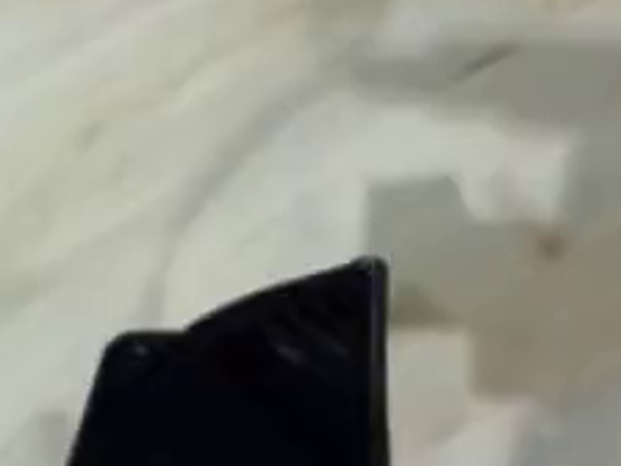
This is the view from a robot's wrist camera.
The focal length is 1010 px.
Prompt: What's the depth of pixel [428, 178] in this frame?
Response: 0.428 m

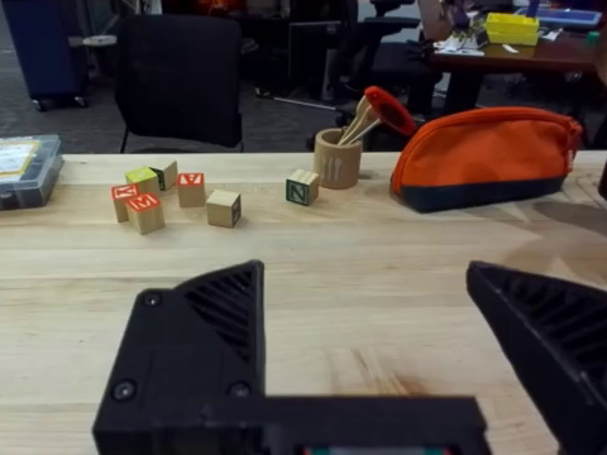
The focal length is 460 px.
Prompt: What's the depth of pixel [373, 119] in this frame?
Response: 0.561 m

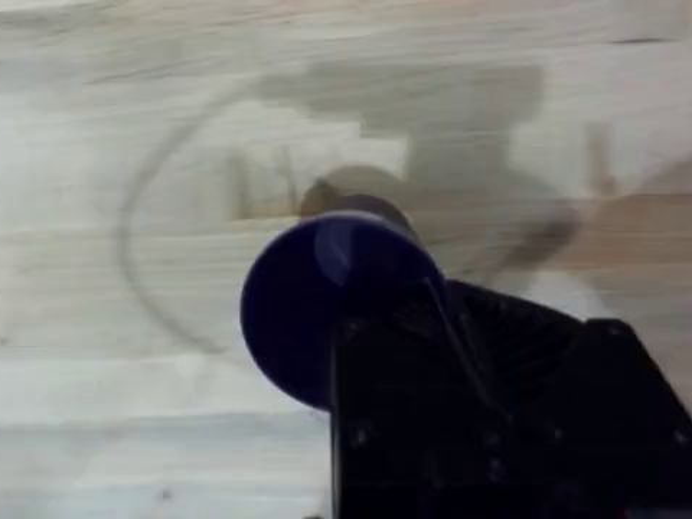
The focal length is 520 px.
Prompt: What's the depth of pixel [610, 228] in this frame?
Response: 0.342 m

